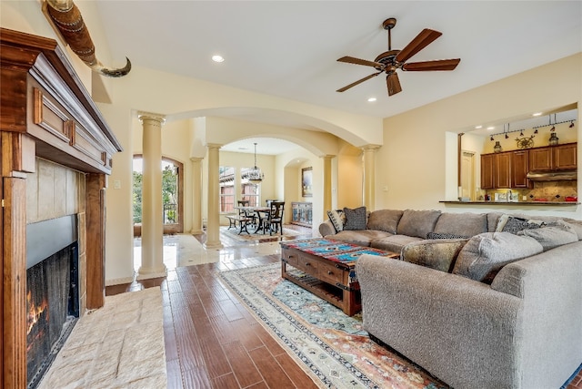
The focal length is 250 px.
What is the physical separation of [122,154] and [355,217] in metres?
3.78

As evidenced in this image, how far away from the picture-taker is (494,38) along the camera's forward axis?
276 cm

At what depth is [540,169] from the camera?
532 centimetres

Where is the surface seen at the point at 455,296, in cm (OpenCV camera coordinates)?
(86, 53, 132)

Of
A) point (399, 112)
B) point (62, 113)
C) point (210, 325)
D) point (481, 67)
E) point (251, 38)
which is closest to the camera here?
point (62, 113)

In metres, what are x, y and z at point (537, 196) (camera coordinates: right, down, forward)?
(5.50, 0.04, 5.62)

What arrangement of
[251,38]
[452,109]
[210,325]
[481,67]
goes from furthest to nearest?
[452,109], [481,67], [251,38], [210,325]

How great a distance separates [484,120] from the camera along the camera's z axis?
4.01 m

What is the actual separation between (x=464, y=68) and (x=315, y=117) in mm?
2358

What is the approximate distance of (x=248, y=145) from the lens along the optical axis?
8.52 m

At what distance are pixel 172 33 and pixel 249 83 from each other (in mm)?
1352

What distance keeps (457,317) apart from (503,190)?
6.48 metres

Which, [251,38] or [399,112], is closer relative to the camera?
[251,38]

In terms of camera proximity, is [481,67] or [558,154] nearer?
[481,67]

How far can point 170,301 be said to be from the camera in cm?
268

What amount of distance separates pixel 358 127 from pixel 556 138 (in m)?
4.02

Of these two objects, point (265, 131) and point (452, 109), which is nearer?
point (452, 109)

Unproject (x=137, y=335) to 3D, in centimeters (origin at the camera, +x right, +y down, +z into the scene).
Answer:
(-120, 110, 197)

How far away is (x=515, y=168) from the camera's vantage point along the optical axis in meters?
5.68

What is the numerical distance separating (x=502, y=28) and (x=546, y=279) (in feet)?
8.71

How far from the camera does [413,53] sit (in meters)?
2.42

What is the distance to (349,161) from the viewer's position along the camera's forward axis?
7418 millimetres

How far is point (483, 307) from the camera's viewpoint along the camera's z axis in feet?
3.99
